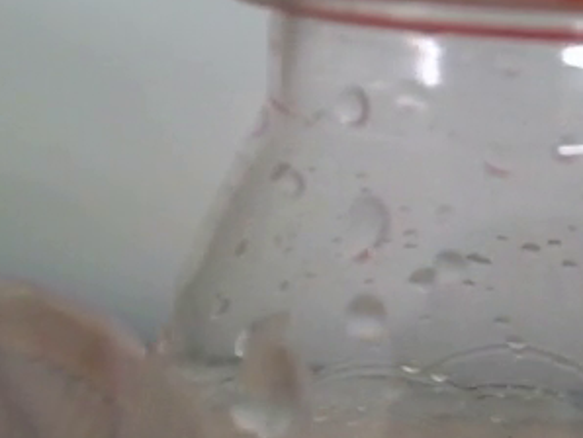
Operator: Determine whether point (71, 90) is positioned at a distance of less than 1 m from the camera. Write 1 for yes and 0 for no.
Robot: 1
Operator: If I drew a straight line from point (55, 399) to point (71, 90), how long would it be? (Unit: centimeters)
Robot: About 32.7 cm apart.
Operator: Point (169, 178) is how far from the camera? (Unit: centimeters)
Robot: 58.7 cm, roughly.
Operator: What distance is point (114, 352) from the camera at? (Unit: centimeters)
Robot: Its depth is about 23.2 cm.
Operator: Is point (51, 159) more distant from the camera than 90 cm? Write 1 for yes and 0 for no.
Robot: 0
